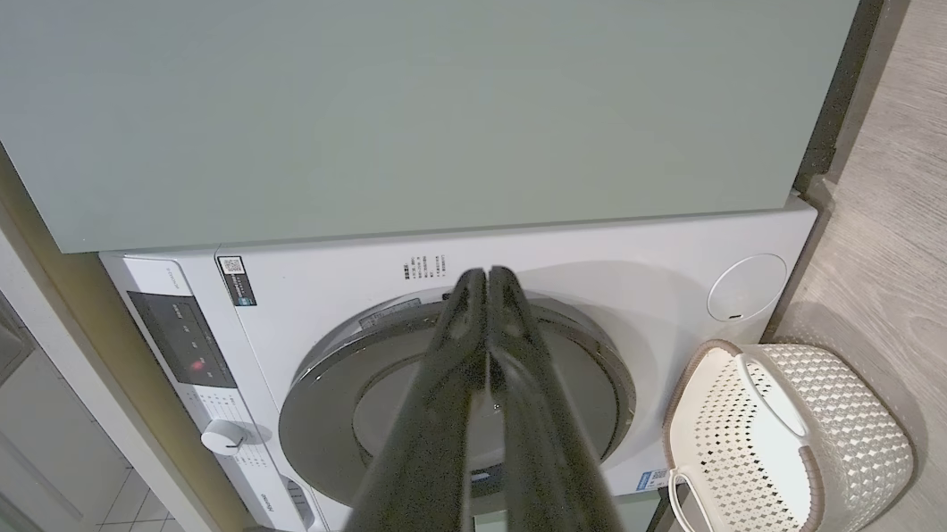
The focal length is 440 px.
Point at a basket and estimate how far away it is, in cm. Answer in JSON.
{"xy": [850, 431], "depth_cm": 43.4}
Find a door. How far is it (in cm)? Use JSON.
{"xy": [341, 378], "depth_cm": 51.5}
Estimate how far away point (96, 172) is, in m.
0.374
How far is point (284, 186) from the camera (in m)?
0.408
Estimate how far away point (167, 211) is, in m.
0.402
